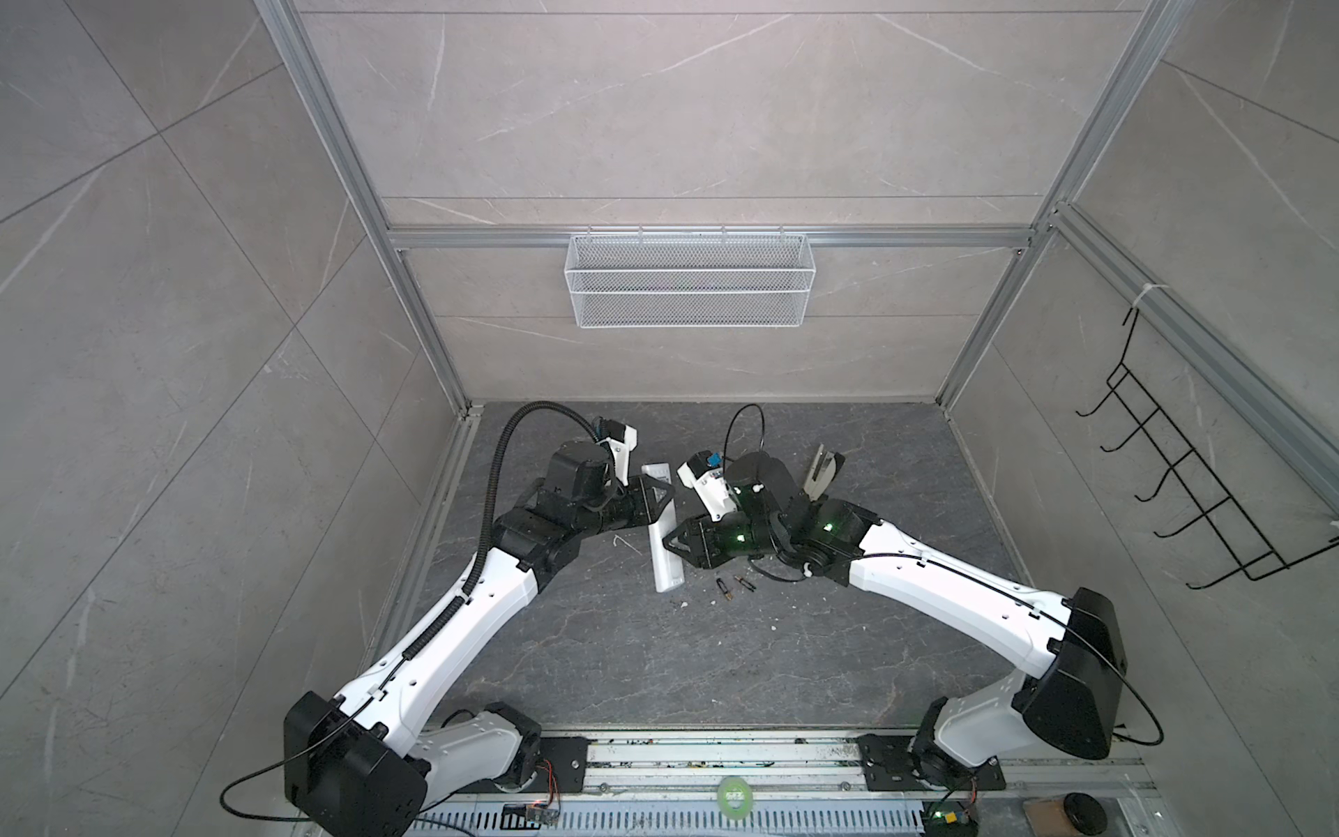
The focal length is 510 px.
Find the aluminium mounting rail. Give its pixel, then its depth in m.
(662, 768), 0.760 m
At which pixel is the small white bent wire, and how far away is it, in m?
(616, 536), 0.999 m
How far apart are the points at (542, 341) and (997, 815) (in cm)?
114.2
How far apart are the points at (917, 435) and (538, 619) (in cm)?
89.8
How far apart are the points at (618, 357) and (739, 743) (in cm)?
79.9
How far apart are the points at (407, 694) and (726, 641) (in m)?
0.563
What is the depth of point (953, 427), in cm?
124.5
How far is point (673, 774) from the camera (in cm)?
74.7
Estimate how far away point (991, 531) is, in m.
1.013
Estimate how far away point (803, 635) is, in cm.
87.6
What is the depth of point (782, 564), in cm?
56.0
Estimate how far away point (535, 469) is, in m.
1.104
